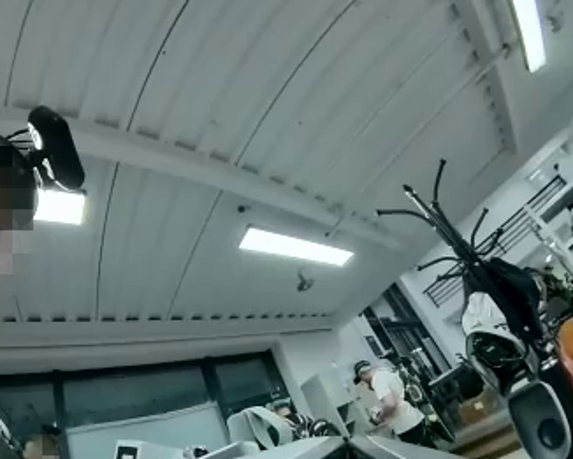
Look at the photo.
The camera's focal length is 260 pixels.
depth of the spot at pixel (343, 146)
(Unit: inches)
83.0
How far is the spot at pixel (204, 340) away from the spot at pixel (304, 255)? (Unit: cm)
161.7
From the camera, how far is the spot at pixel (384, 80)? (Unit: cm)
178.8
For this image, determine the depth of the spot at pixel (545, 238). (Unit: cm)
203.8
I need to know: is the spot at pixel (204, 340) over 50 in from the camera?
yes
